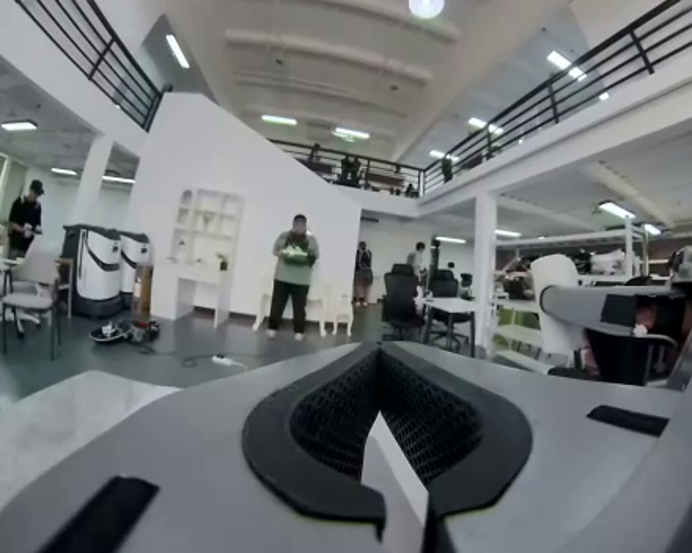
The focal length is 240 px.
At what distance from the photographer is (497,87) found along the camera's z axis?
4.35 m

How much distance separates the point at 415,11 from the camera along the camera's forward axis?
6.860ft

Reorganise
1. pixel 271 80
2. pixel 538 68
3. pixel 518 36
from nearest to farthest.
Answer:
pixel 518 36 → pixel 538 68 → pixel 271 80

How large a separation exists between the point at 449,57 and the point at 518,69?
6.176 ft

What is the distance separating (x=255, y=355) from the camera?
2.58m

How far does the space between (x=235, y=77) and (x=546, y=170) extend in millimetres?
8125

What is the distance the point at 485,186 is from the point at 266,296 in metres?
3.92

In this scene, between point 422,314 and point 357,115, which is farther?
point 357,115

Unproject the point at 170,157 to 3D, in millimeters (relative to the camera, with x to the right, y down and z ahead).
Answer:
(-2979, -1808, 3212)

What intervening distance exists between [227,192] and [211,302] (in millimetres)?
1730

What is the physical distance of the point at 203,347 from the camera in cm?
247.7

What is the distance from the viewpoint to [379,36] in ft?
12.52

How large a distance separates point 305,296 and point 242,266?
1145 mm

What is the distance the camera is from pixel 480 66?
3017 mm

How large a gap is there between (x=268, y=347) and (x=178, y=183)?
9.571 feet

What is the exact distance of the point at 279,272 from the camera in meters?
3.21

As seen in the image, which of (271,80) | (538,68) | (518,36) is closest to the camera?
(518,36)

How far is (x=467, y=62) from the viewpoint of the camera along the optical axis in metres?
3.32

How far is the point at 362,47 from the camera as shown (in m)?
4.25

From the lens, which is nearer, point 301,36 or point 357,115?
point 301,36

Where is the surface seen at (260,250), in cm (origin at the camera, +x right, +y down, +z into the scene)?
(-133.4, -37.4, 363.2)

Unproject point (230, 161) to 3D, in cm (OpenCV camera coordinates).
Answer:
(-192.5, -178.9, 340.4)

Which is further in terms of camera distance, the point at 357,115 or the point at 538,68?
the point at 357,115
